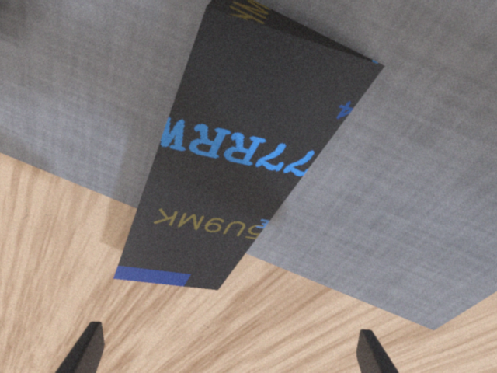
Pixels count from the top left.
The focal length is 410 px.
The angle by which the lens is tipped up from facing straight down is 43 degrees.
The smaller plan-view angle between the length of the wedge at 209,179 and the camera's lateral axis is 66 degrees.
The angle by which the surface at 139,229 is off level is 19 degrees.
